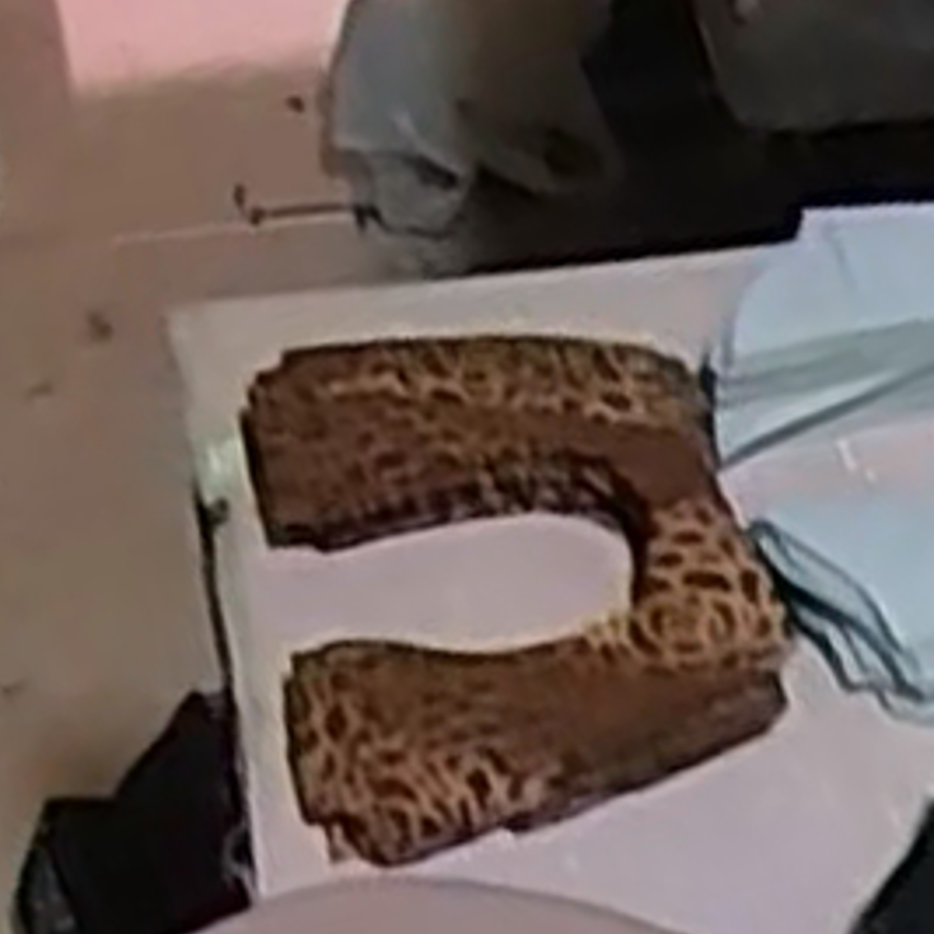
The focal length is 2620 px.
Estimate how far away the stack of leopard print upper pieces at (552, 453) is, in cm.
73.6
